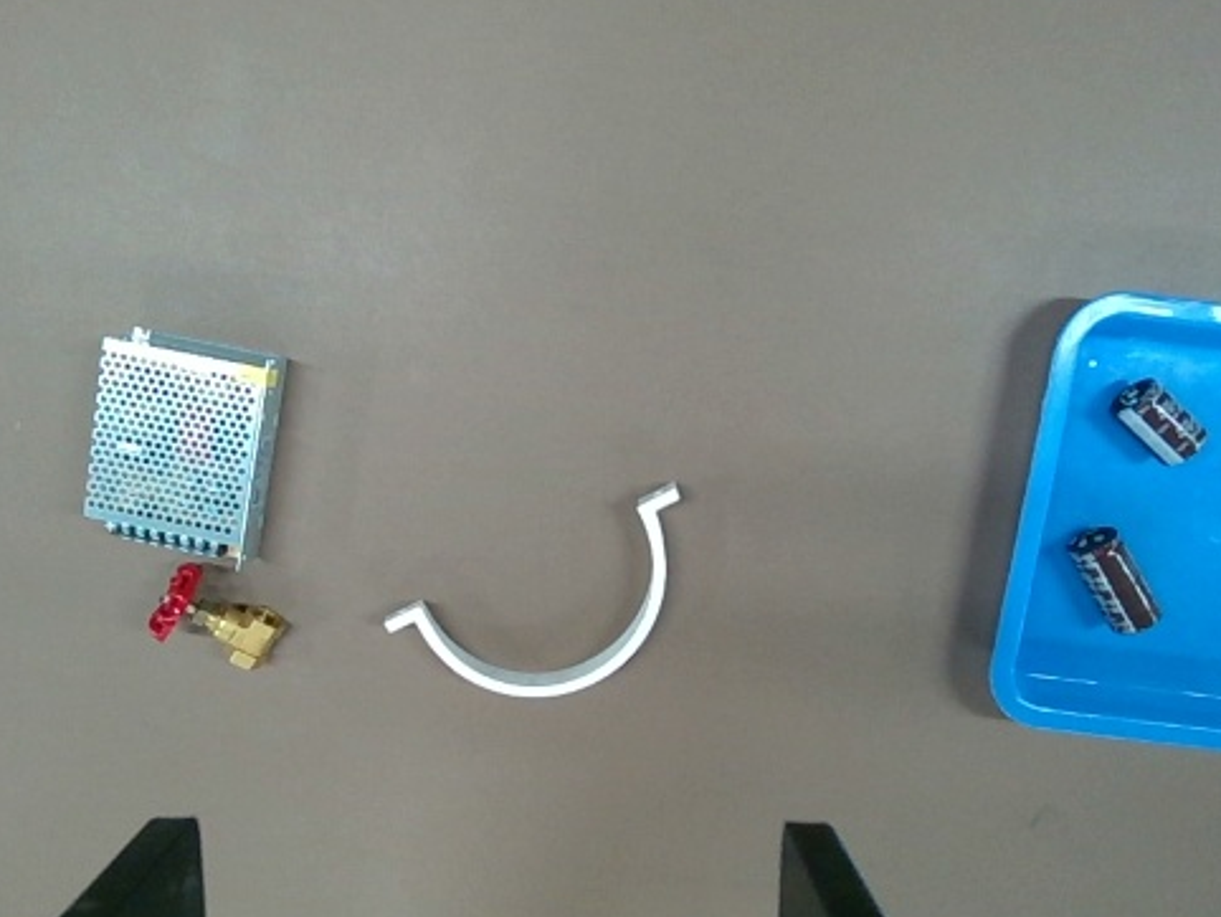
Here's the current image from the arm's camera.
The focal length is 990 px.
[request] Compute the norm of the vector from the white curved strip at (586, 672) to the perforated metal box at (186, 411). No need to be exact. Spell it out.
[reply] twenty-nine centimetres
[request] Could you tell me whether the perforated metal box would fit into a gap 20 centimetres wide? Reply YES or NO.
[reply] YES
